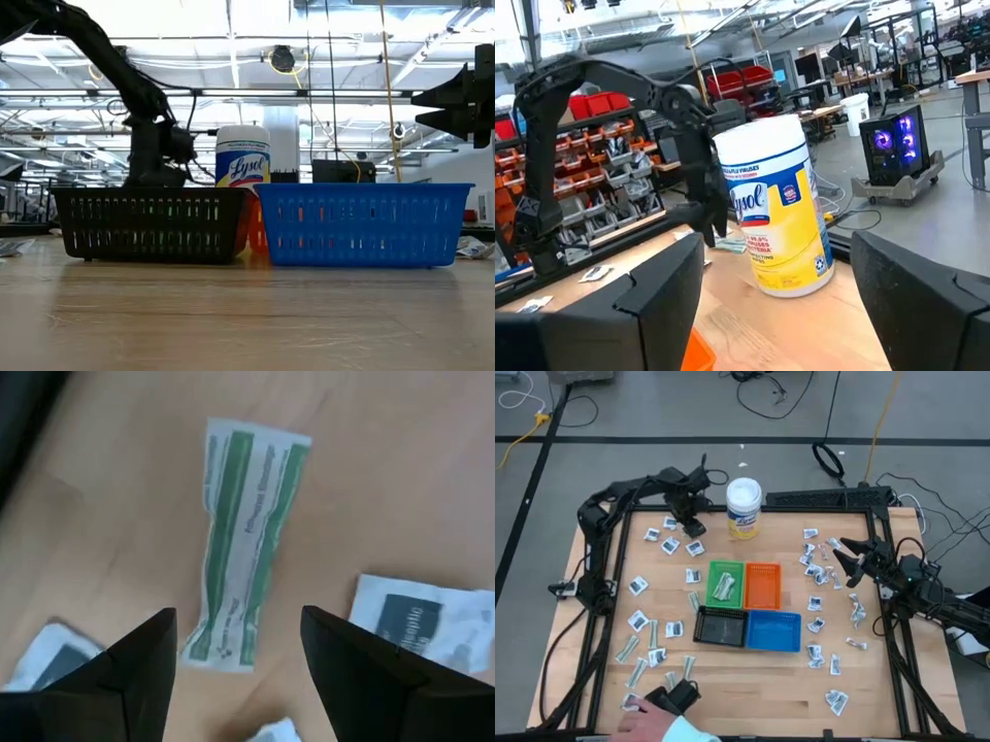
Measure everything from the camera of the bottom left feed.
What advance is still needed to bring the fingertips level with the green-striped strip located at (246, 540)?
About 10 millimeters.
